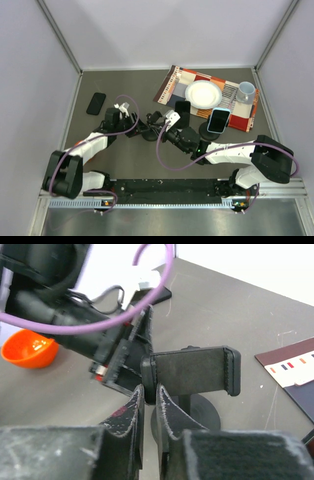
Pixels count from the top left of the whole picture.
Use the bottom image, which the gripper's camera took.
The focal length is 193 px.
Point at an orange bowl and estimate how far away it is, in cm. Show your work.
Location: (27, 347)
Edge pixels: (6, 341), (53, 359)
Size in pixels = sqrt((53 - 6)^2 + (359 - 341)^2) = 50 px
Real size: about 10.5 cm
Distance = focal length * real size / size in pixels = 193 * 10.5 / 50 = 40.5 cm
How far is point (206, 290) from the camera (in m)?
0.568
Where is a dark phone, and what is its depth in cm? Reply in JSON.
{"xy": [163, 294], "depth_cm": 55.4}
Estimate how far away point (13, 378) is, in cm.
42.0
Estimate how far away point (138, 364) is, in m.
0.213
